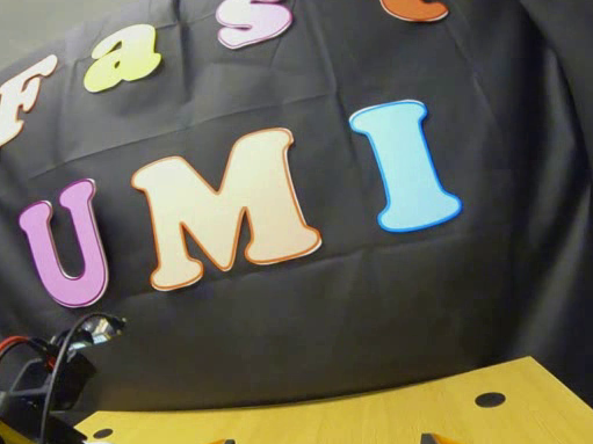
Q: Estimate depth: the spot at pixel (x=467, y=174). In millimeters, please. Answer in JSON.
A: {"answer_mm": 680}
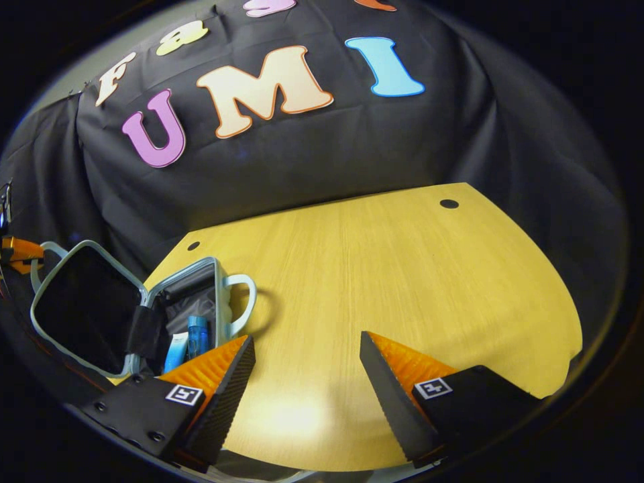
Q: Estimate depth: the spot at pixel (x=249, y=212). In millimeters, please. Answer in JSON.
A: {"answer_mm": 735}
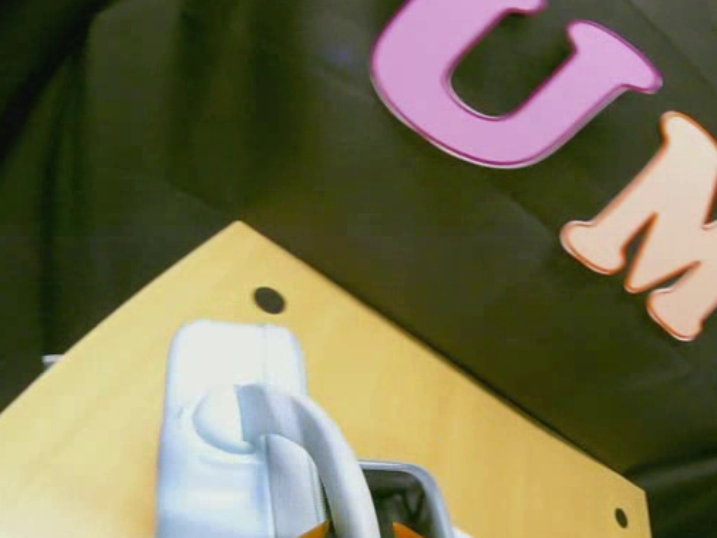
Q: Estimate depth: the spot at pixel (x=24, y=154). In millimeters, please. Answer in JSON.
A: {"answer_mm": 626}
